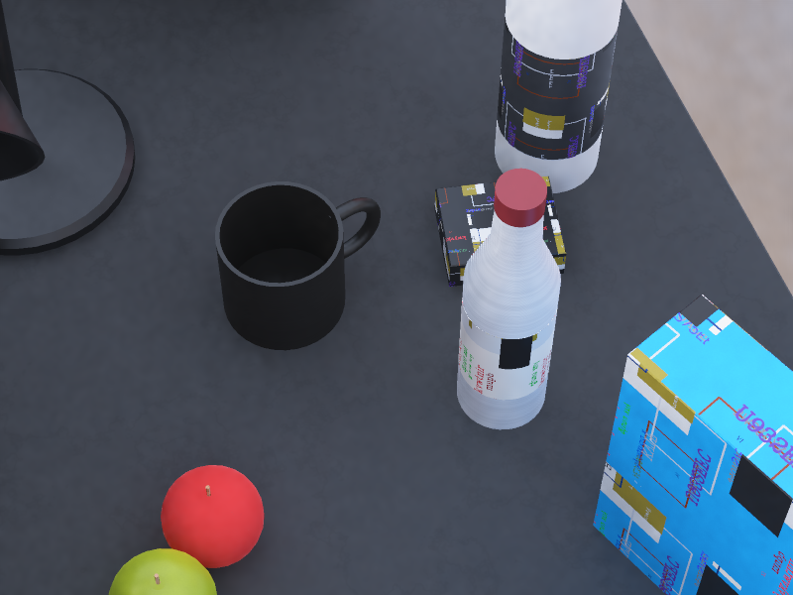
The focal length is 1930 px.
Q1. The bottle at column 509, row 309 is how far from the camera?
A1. Roughly 1.17 metres

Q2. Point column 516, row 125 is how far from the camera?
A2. Roughly 1.34 metres

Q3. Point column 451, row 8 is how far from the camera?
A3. Roughly 1.49 metres

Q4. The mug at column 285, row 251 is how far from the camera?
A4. Roughly 1.36 metres

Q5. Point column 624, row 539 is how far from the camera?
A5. Roughly 1.22 metres

